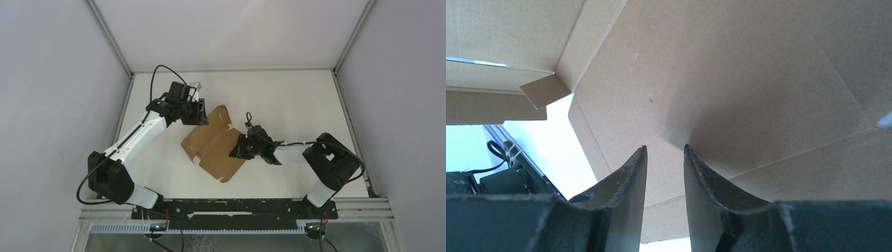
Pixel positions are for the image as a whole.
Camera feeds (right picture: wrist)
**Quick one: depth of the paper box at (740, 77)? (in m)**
0.118

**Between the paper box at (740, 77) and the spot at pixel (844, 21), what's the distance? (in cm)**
4.5

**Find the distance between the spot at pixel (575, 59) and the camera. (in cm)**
21.2

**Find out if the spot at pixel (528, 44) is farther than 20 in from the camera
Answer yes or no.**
no

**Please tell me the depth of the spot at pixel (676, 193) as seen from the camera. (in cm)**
17.9

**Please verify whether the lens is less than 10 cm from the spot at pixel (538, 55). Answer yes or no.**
no

